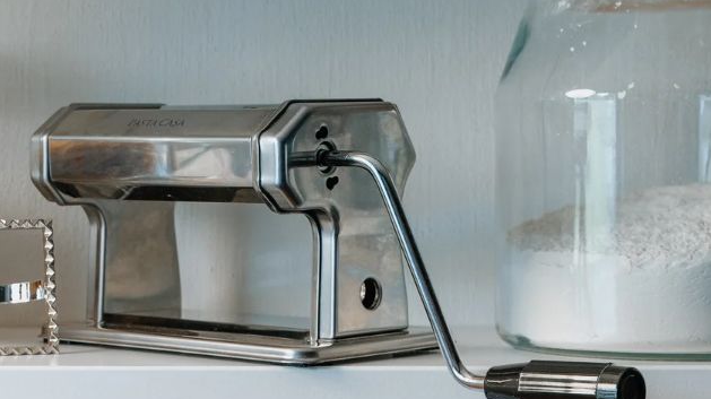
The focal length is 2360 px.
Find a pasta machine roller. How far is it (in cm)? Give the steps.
Pixel: (313, 274)
Endpoints: (32, 148), (644, 392)
Apparent span = sqrt((644 - 32)^2 + (392 - 148)^2) = 659 px
Physical span ≈ 37.5 cm
Depth = focal length * physical span / apparent span = 2360 * 37.5 / 659 = 134.3 cm
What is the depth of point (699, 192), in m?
1.279
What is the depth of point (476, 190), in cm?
146.0
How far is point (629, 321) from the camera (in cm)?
125.7
